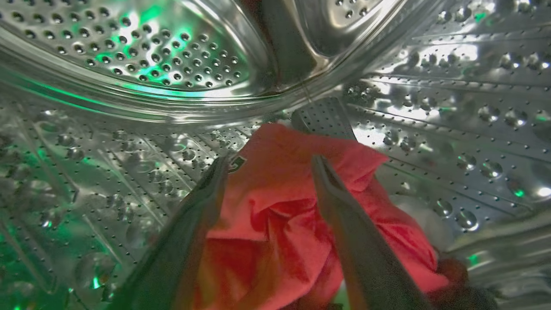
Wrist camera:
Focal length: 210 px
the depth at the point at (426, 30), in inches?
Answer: 9.4 inches
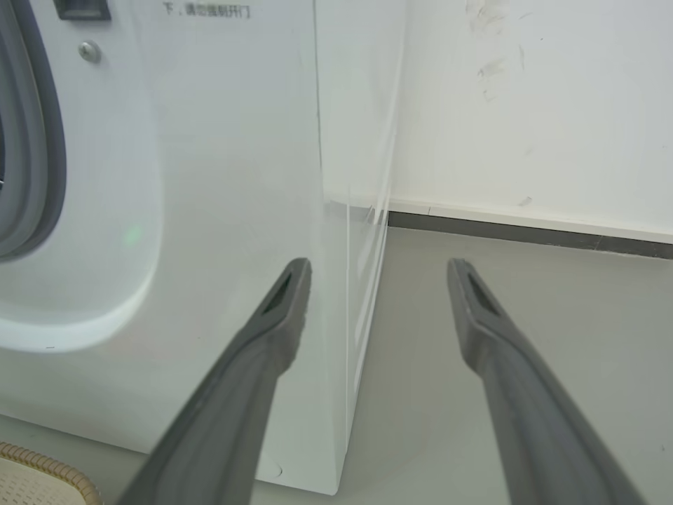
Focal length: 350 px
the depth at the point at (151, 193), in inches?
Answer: 7.7 inches
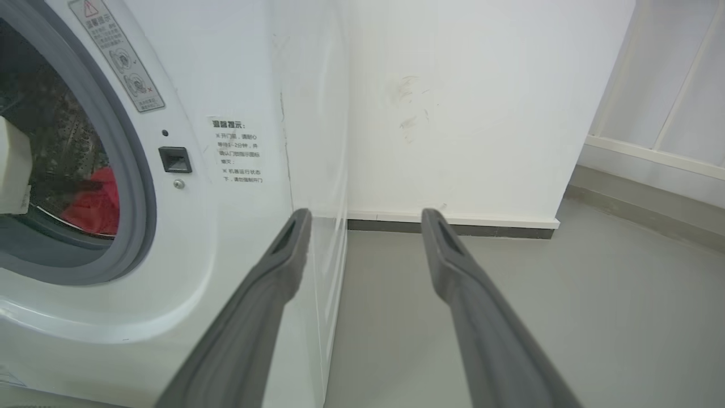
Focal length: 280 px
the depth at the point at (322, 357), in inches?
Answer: 16.8 inches
